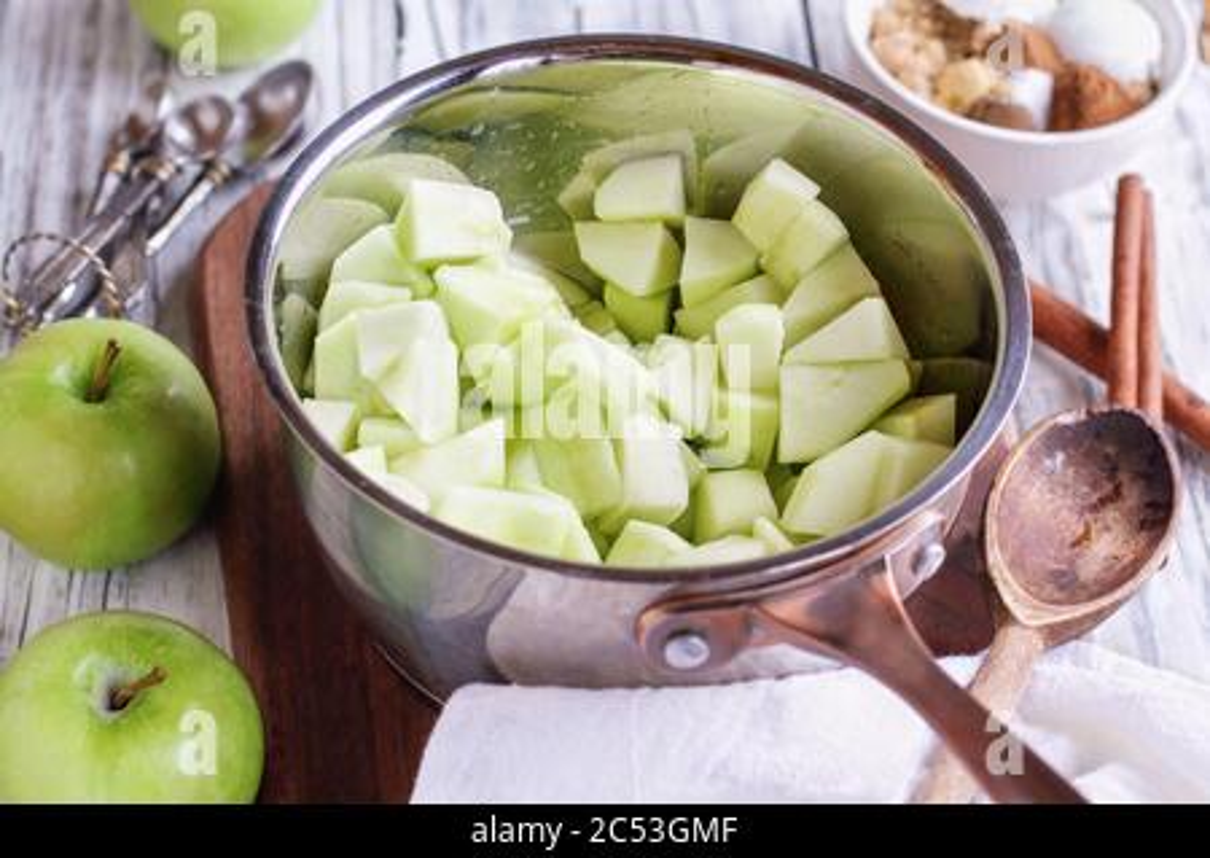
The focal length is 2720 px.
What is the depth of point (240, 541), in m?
0.783
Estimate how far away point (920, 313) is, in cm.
77.7
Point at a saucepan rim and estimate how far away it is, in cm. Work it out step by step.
Position in the image: (670, 55)
Edge pixels: (262, 227), (1025, 334)
Apparent size = sqrt((1025 - 262)^2 + (334 - 227)^2) = 770 px
Physical size ≈ 20.7 cm
Depth = focal length * physical size / apparent size = 2720 * 20.7 / 770 = 73.1 cm
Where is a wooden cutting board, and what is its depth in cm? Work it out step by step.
Position in the image: (307, 614)
Edge pixels: (221, 544), (980, 646)
Apparent size = sqrt((980 - 221)^2 + (646 - 544)^2) = 766 px
Physical size ≈ 21.3 cm
Depth = focal length * physical size / apparent size = 2720 * 21.3 / 766 = 75.6 cm
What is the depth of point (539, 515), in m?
0.702
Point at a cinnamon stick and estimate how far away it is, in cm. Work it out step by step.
Position in the image: (1125, 291)
Edge pixels: (1119, 404), (1130, 176)
Apparent size = sqrt((1130 - 1119)^2 + (404 - 176)^2) = 228 px
Physical size ≈ 7.0 cm
Depth = focal length * physical size / apparent size = 2720 * 7.0 / 228 = 83.5 cm
